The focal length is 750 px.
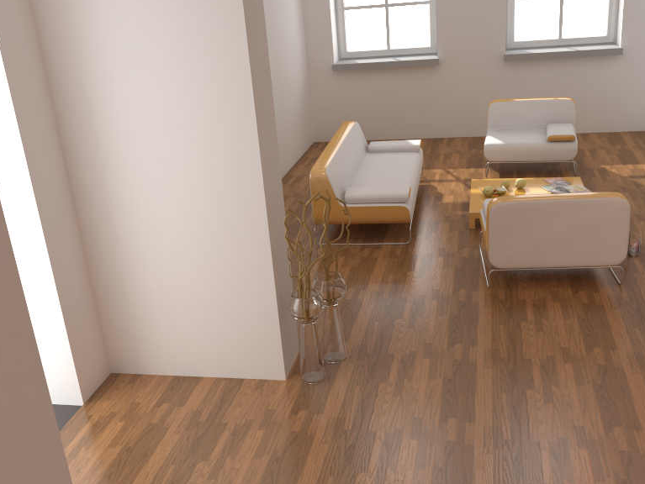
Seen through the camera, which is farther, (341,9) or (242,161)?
(341,9)

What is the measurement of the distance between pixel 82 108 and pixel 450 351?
99.2 inches

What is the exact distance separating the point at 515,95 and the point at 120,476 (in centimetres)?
721

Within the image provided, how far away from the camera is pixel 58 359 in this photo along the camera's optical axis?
417cm

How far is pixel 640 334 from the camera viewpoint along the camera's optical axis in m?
4.52

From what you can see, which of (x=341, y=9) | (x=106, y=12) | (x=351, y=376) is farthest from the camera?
(x=341, y=9)

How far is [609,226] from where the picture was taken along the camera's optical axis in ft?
16.3

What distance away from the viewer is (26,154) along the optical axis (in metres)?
3.75

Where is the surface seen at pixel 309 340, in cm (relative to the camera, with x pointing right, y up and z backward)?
(-8, -56, -420)

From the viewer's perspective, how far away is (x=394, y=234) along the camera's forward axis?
21.2ft

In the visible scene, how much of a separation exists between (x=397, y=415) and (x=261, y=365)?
0.88 metres

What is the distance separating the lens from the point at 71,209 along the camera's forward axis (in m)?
4.16

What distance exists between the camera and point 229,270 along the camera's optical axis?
13.6 ft

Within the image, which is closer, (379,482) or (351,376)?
(379,482)

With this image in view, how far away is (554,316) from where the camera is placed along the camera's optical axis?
15.8 ft

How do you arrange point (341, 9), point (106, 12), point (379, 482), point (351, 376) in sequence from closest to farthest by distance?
point (379, 482), point (106, 12), point (351, 376), point (341, 9)

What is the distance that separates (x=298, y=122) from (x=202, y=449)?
5970mm

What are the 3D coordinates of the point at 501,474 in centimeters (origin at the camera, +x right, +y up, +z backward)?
(82, -107, -341)

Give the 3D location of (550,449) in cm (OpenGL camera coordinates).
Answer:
(109, -99, -355)

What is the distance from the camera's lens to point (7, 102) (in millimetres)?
3653

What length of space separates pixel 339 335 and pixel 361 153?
11.2ft

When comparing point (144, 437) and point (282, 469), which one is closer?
point (282, 469)

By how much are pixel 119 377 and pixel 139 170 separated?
133 cm
